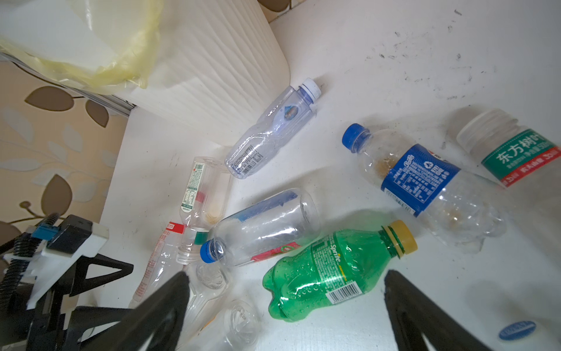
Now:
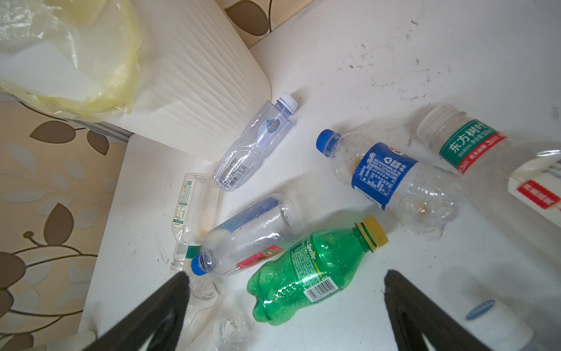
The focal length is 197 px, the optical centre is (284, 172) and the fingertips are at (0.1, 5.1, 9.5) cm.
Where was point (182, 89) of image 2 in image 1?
[202, 66]
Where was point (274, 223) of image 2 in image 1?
[293, 219]
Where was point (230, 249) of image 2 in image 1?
[243, 240]
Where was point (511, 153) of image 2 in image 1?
out of view
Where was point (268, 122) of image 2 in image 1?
[286, 109]
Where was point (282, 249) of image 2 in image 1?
[300, 245]
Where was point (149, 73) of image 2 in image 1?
[168, 44]
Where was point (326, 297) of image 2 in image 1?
[348, 300]
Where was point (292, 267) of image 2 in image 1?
[314, 267]
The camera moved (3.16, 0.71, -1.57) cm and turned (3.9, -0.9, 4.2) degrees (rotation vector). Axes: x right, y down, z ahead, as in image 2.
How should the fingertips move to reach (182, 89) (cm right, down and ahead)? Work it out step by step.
Same point in image 1: (202, 66)
Lens distortion: small
With the camera's turn undone = (202, 66) rotated by (-3.9, 0.9, -4.2) degrees = (201, 89)
Disparity in x = 201 − 182 = 19 px
Pixels from centre = 201 − 284 = -83 px
Depth = (focal length × move right − pixels from centre × move ahead) / disparity = (197 × 3.16 − (-83) × (-1.57)) / 19 = (622.52 − 130.31) / 19 = 492.21 / 19 = 25.9 cm
Right of the camera ≈ -13.5 cm
Down from the camera ≈ -10.1 cm
Offset = (right, down, depth) − fingertips = (-13.5, -10.1, 25.9) − (0.1, 5.1, 9.5) = (-13.6, -15.2, 16.4) cm
Between the fingers? no
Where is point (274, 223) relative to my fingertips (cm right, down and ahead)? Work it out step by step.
Same point in image 1: (293, 219)
Lens distortion: small
With the camera's turn undone = (293, 219) rotated by (-3.9, 0.9, -4.2) degrees = (300, 233)
Disparity in x = 300 − 274 = 26 px
Pixels from centre = 300 − 284 = 16 px
Depth = (focal length × move right − pixels from centre × move ahead) / disparity = (197 × 3.16 − 16 × (-1.57)) / 26 = (622.52 − (-25.12)) / 26 = 647.64 / 26 = 24.9 cm
Right of the camera ≈ -1.3 cm
Down from the camera ≈ 6.1 cm
Offset = (right, down, depth) − fingertips = (-1.3, 6.1, 24.9) − (0.1, 5.1, 9.5) = (-1.4, 1.0, 15.4) cm
Between the fingers? no
